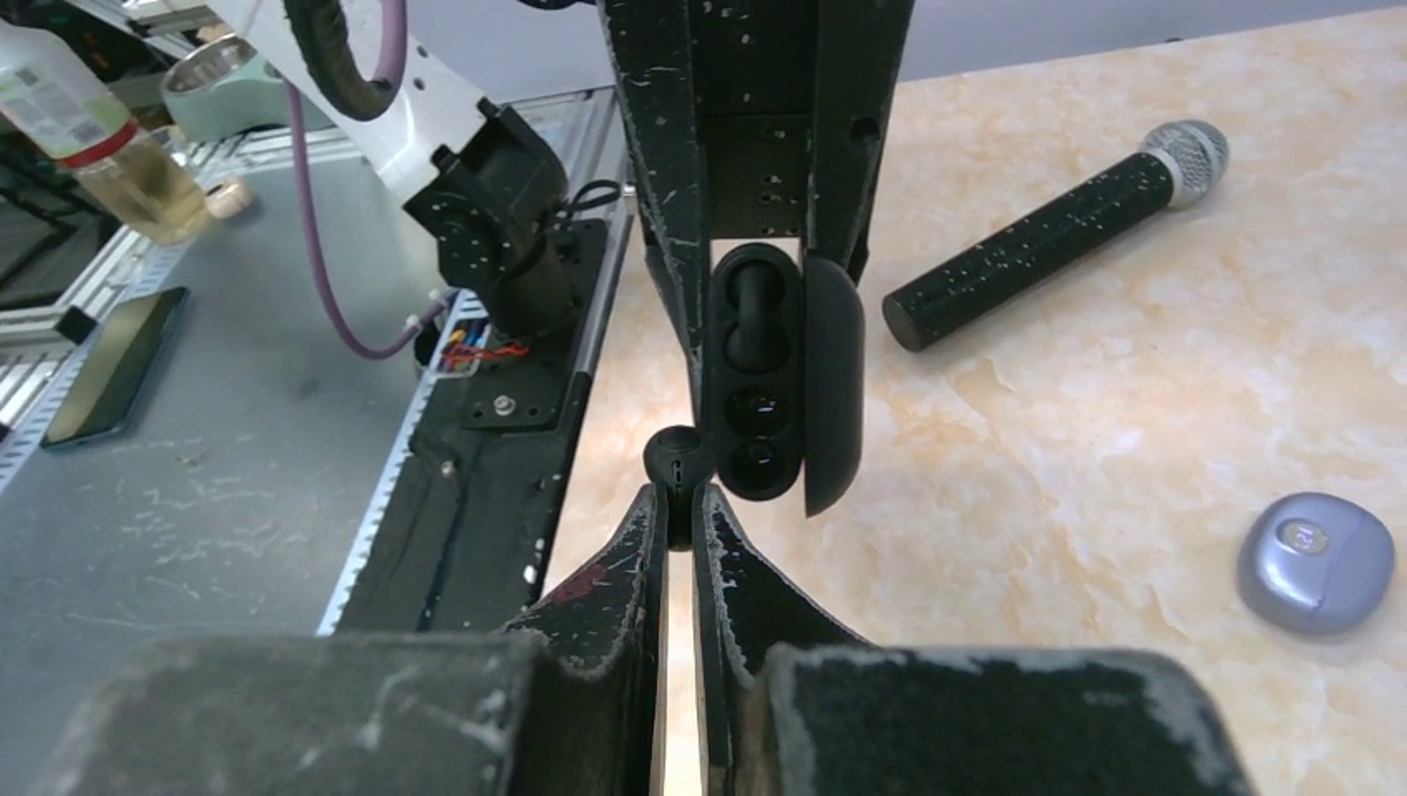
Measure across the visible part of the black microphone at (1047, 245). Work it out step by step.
Physical span: about 22.8 cm
Edges: (896, 339), (1223, 136)
Span in the image = sqrt((1223 - 896)^2 + (339 - 136)^2) = 385 px
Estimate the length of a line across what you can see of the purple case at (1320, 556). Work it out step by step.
Physical span: about 6.3 cm
Edges: (1284, 629), (1348, 501)
Span in the image = sqrt((1348 - 1284)^2 + (629 - 501)^2) = 143 px
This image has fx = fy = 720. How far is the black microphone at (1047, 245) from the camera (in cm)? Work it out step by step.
Depth = focal length * physical span / span in the image = 720 * 22.8 / 385 = 42.6 cm
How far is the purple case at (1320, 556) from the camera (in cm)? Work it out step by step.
Depth = focal length * physical span / span in the image = 720 * 6.3 / 143 = 31.7 cm
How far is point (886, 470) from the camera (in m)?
0.40
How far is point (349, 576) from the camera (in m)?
0.43
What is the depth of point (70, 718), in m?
0.41
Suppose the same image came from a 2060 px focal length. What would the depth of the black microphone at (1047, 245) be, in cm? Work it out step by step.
Depth = focal length * physical span / span in the image = 2060 * 22.8 / 385 = 122.0 cm
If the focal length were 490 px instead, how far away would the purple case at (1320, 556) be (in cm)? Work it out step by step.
Depth = focal length * physical span / span in the image = 490 * 6.3 / 143 = 21.6 cm
